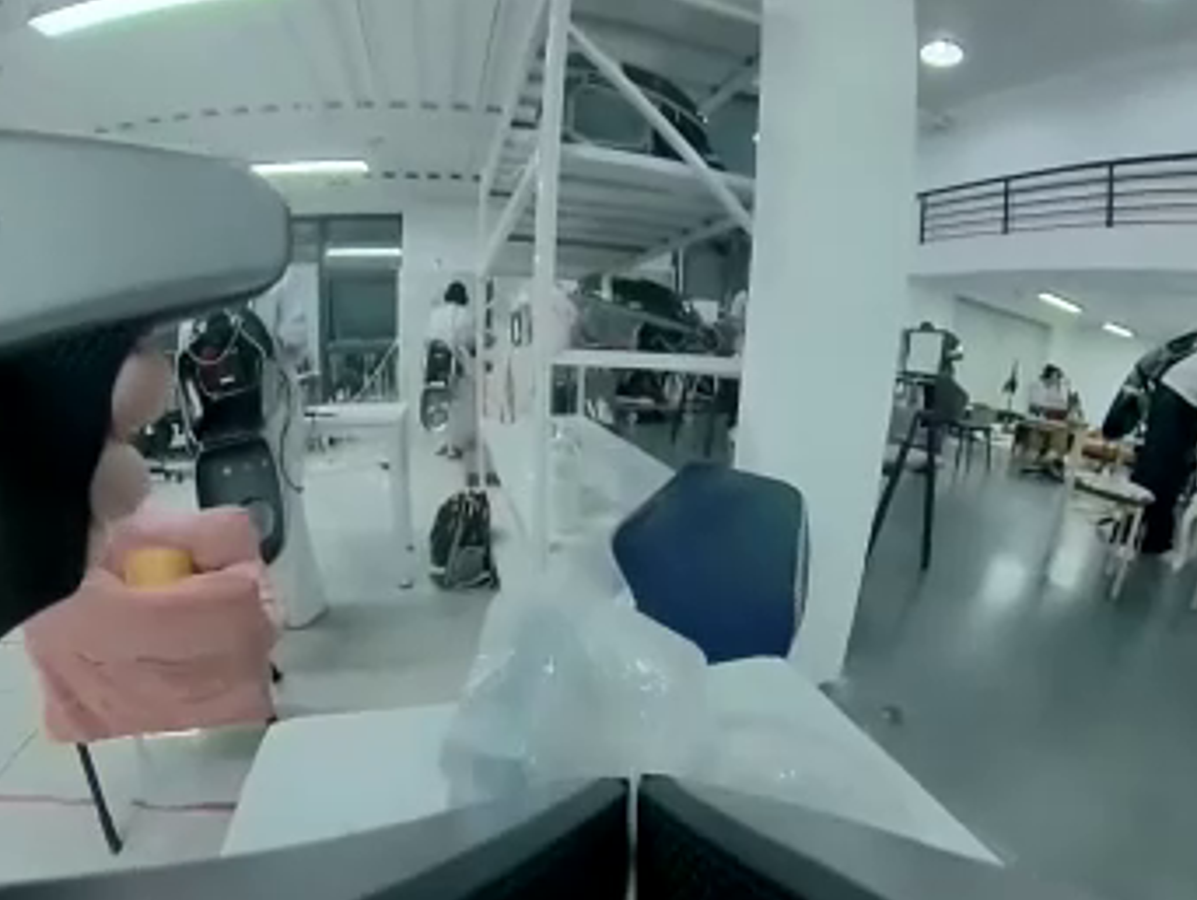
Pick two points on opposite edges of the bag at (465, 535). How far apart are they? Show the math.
Actual size ≈ 43.0 cm
Endpoints: (465, 492), (465, 586)
Size in the image = 586 - 492 = 94 px
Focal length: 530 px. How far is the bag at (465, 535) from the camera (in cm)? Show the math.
Distance = focal length × actual size / size in the image = 530 × 43.0 / 94 = 242.4 cm
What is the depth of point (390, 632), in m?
1.980
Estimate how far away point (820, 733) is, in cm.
54.7
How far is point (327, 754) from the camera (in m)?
0.470
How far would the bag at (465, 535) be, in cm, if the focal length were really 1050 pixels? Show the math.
Distance = focal length × actual size / size in the image = 1050 × 43.0 / 94 = 480.3 cm
